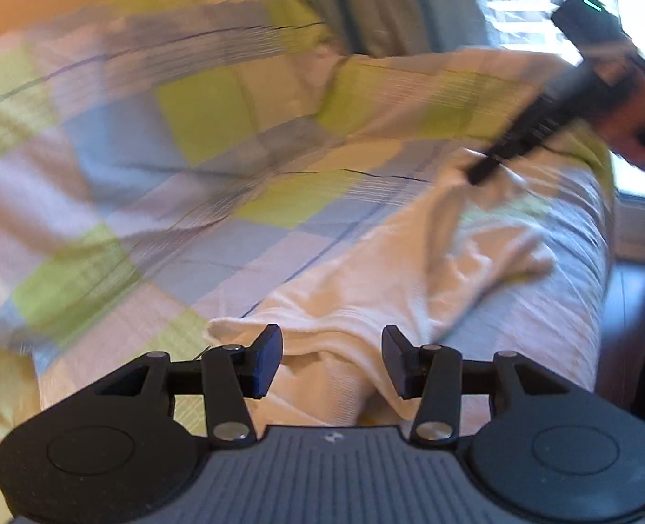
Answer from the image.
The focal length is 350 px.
**Please tell me the depth of the surface at (546,401) as seen from the camera.**
6 centimetres

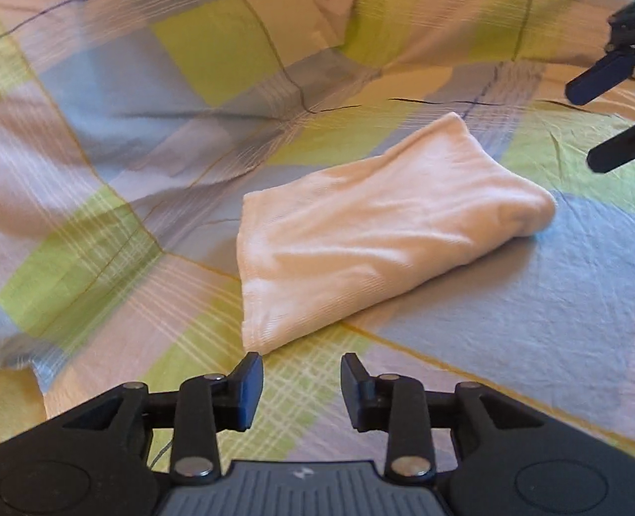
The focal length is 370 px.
**Please tell me the depth of the surface at (335,126) as seen from the camera.**
48 centimetres

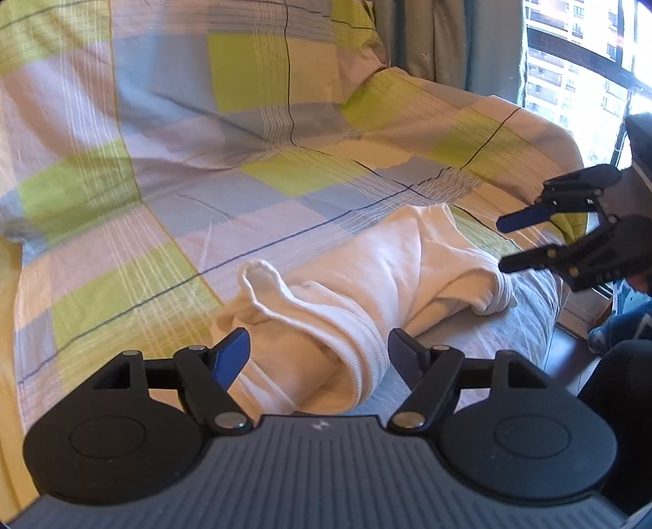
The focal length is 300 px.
**Please tell me the depth of the surface at (235,131) as seen from the camera.**
47 centimetres

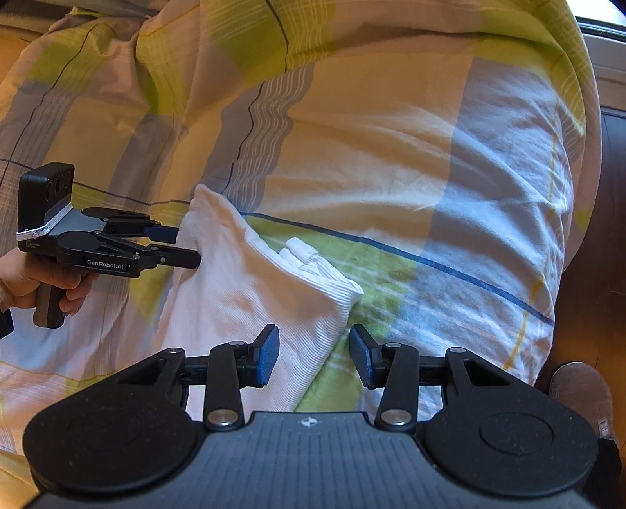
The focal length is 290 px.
**Please tell me the depth of the surface at (65,302) as seen from the camera.**
20 centimetres

